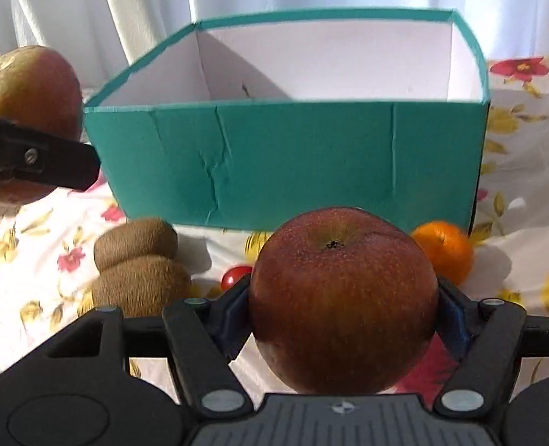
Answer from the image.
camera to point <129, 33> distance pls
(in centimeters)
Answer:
49.3 centimeters
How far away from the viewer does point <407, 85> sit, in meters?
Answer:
0.397 meters
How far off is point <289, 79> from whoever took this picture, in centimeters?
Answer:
43.5 centimeters
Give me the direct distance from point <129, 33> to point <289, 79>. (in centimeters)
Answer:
24.9 centimeters
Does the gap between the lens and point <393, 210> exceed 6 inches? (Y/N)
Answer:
Y
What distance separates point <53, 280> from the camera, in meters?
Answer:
0.311 meters
